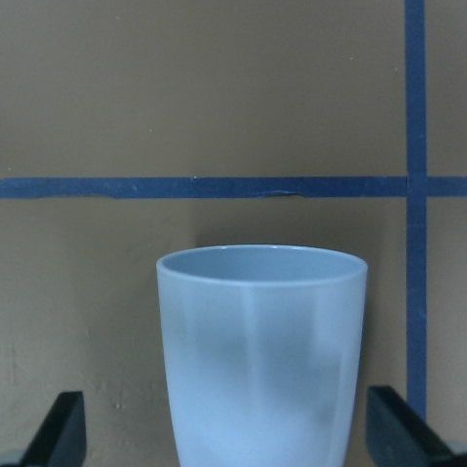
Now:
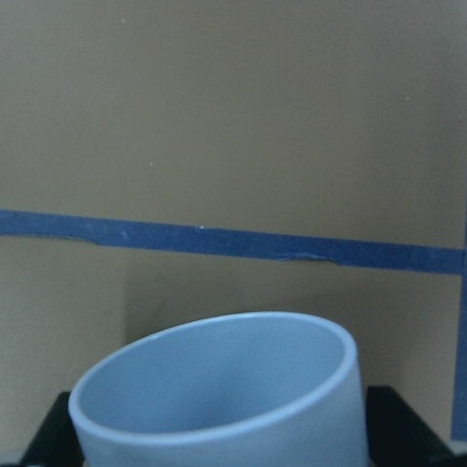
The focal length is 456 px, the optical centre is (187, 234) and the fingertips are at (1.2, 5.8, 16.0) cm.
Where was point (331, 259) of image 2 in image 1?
[299, 193]
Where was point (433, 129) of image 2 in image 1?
[374, 81]
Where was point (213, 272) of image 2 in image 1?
[207, 211]
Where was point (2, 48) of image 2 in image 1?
[23, 50]
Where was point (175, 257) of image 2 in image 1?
[176, 202]
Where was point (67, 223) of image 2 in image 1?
[89, 183]
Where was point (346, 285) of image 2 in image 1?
[313, 213]
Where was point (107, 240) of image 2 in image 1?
[122, 194]
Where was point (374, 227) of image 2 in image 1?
[332, 164]
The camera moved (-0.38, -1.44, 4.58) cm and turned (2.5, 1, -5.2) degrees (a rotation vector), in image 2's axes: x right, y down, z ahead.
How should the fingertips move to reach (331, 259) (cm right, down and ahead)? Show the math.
Same point in image 1: (299, 193)
Lens distortion: small
Corrected for the turn = (299, 193) rotated by (-2.5, -1, 5.2) degrees = (293, 223)
Parallax in x = 293 - 331 = -38 px
Pixels from centre = 293 - 187 = 106 px
Depth = (focal length * move right - pixels from centre * move ahead) / parallax = (456 * (-0.38) - 106 * 4.58) / (-38) = (-173.28 - 485.48) / (-38) = -658.76 / (-38) = 17.3 cm
Right of the camera = (x - centre x) * depth / focal length = (331 - 187) * 17.3 / 456 = 5.5 cm
Down from the camera = (y - centre y) * depth / focal length = (259 - 234) * 17.3 / 456 = 0.9 cm
Offset = (right, down, depth) - fingertips = (5.5, 0.9, 17.3) - (1.2, 5.8, 16.0) = (4.3, -4.9, 1.3) cm
Between the fingers? no
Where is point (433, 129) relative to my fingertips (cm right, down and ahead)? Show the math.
Same point in image 1: (374, 81)
Lens distortion: small
Corrected for the turn = (374, 81) rotated by (-2.5, -1, 5.2) degrees = (374, 121)
Parallax in x = 374 - 433 = -59 px
Pixels from centre = 374 - 187 = 187 px
Depth = (focal length * move right - pixels from centre * move ahead) / parallax = (456 * (-0.38) - 187 * 4.58) / (-59) = (-173.28 - 856.46) / (-59) = -1029.74 / (-59) = 17.5 cm
Right of the camera = (x - centre x) * depth / focal length = (433 - 187) * 17.5 / 456 = 9.4 cm
Down from the camera = (y - centre y) * depth / focal length = (129 - 234) * 17.5 / 456 = -4.0 cm
Offset = (right, down, depth) - fingertips = (9.4, -4.0, 17.5) - (1.2, 5.8, 16.0) = (8.2, -9.8, 1.5) cm
Between the fingers? no
